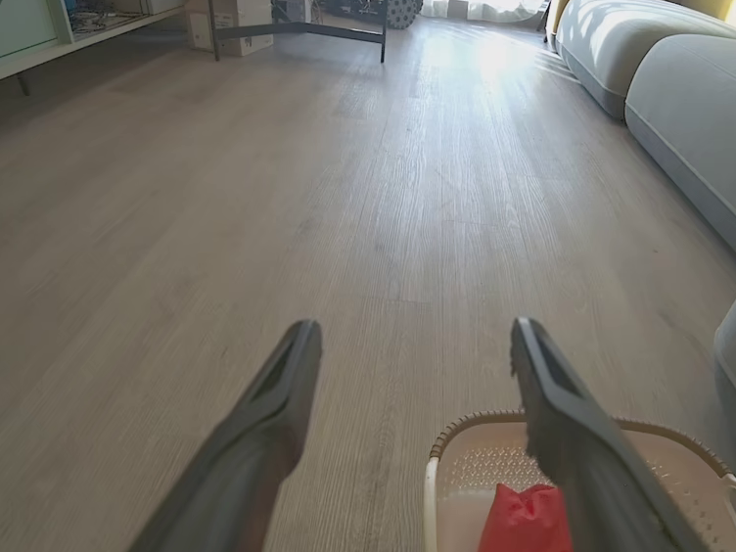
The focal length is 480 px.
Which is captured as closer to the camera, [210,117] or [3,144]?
[3,144]

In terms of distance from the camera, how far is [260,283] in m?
0.89

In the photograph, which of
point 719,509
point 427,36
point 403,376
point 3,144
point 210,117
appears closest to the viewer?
point 719,509

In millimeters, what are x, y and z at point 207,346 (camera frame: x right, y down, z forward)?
(-241, 108, 760)

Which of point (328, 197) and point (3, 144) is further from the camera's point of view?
point (3, 144)

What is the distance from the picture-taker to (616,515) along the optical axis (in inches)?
2.47

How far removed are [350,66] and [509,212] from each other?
1370mm

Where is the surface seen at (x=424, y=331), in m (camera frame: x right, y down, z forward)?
(0.092, 0.092, 0.791)

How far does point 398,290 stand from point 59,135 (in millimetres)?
1113

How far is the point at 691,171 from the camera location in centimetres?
112.1

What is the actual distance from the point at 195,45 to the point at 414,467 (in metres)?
2.16

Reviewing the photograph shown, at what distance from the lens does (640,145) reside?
1549 mm

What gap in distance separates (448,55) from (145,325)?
2.21 meters

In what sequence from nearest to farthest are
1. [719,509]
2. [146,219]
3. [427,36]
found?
[719,509] < [146,219] < [427,36]

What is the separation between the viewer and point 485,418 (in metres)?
0.46

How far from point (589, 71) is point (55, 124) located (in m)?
1.90

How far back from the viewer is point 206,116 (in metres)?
1.55

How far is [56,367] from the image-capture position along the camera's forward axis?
0.73 metres

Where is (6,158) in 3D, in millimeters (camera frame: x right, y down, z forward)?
(-891, -292, 1271)

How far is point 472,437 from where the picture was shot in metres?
0.47

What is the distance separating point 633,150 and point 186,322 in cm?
146.5

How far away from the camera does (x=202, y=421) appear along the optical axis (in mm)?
652

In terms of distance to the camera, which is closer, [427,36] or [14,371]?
[14,371]
